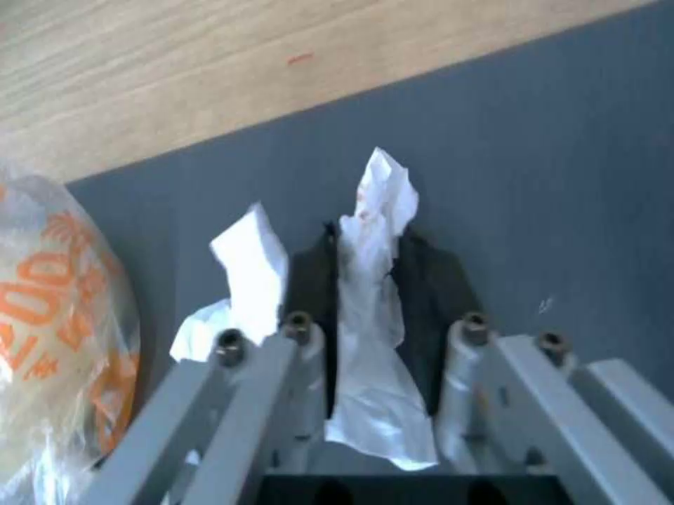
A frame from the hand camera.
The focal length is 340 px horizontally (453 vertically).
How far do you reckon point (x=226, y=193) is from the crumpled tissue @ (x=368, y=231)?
82mm.

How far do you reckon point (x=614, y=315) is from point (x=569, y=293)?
15mm.

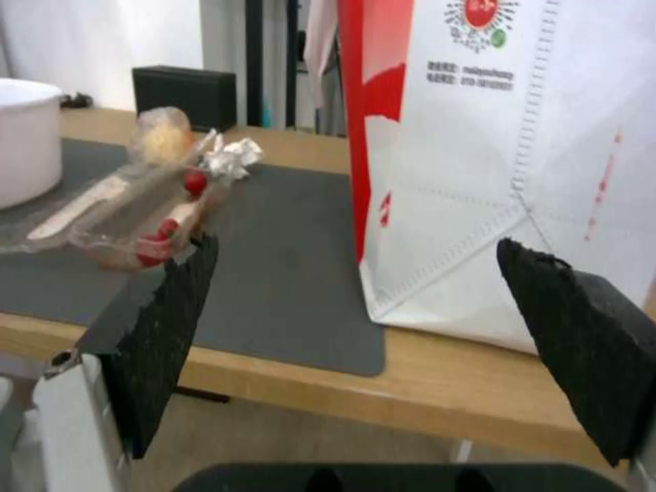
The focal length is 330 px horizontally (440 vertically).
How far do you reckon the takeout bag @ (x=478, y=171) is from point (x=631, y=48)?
101mm.

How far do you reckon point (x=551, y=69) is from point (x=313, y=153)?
537mm.

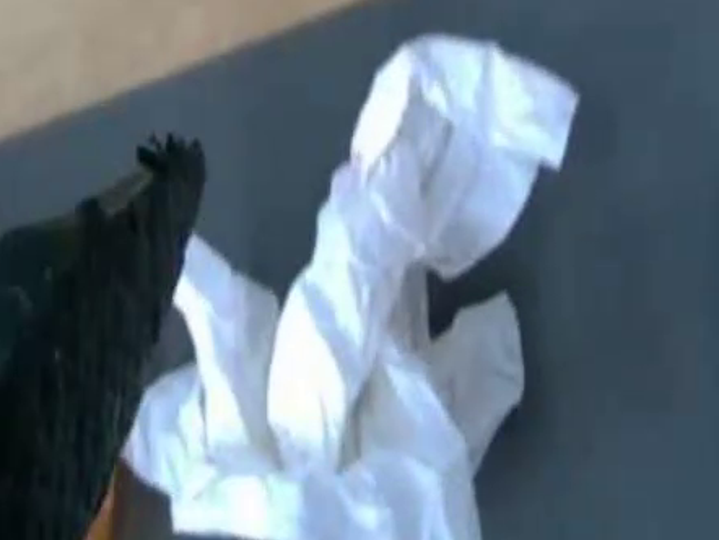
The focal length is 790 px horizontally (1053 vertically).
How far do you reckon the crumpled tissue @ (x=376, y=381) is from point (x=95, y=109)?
123mm.

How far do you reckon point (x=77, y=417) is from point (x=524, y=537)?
109mm.

